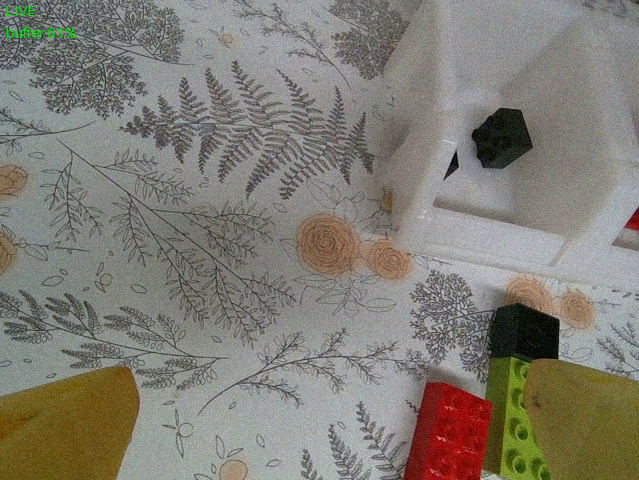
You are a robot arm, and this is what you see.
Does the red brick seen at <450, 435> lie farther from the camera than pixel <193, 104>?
No
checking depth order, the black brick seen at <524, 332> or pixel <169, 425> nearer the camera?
pixel <169, 425>
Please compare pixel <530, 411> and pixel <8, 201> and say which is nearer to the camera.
pixel <530, 411>
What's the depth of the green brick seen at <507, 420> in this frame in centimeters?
21.3
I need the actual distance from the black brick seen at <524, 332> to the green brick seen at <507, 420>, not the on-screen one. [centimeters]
5.1
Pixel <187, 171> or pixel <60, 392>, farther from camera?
pixel <187, 171>
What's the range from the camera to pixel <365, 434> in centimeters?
20.8
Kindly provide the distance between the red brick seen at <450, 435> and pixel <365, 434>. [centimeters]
4.3
